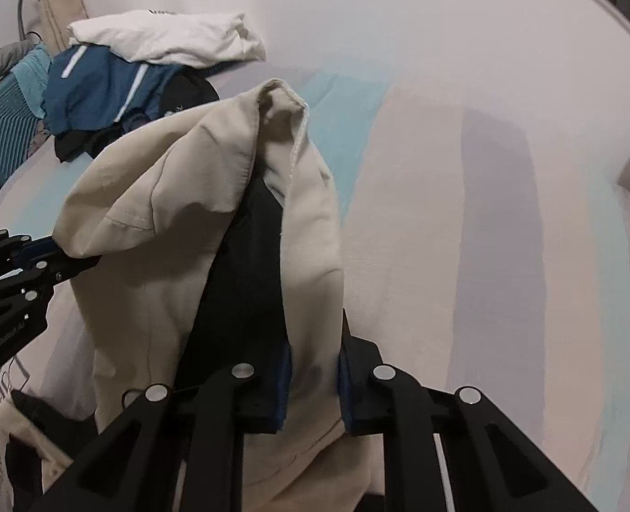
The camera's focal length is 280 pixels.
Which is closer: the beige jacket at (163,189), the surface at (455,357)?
the beige jacket at (163,189)
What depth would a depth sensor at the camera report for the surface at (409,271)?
~29.4 cm
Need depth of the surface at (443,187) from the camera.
~34.9 cm
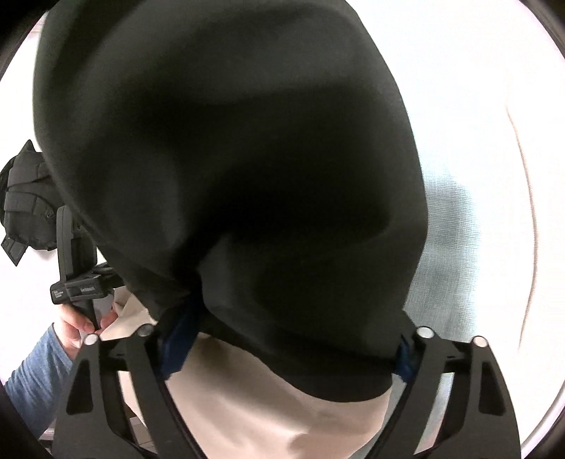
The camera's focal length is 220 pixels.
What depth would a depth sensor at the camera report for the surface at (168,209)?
~7.2 cm
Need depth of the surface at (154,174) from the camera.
~6.5 cm
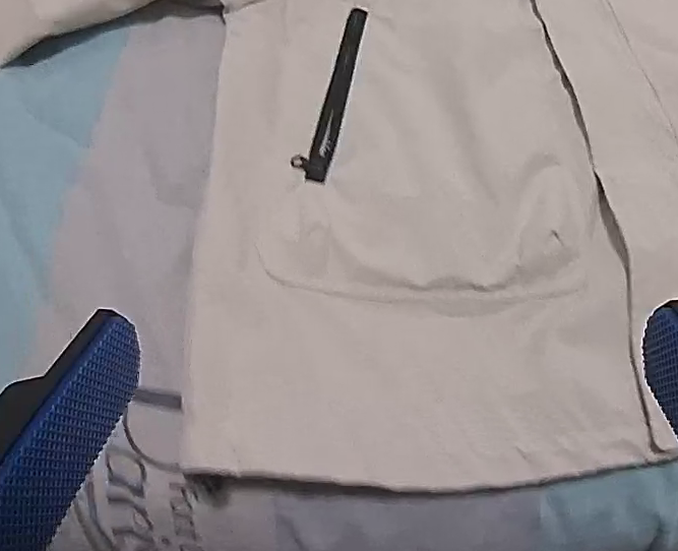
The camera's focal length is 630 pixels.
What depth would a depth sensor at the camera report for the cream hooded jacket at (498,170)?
~41.1 cm
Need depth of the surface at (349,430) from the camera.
~32.4 cm
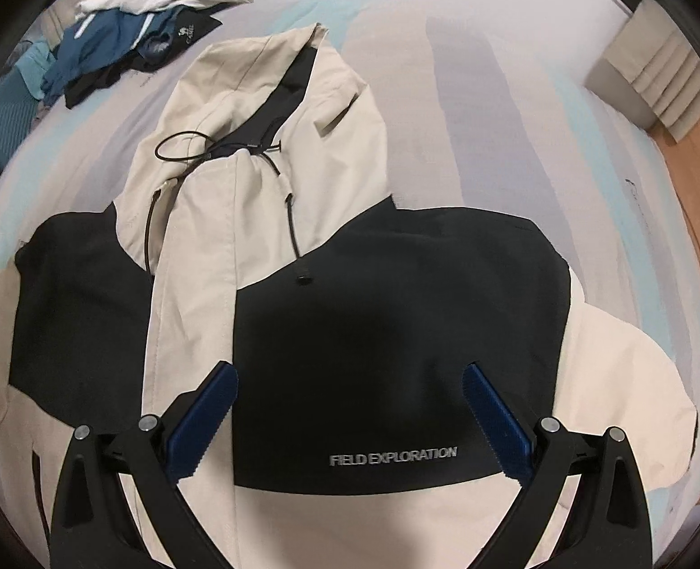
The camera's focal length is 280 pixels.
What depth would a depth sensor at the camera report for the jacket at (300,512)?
~11.5 cm
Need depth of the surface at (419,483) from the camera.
~12.9 cm
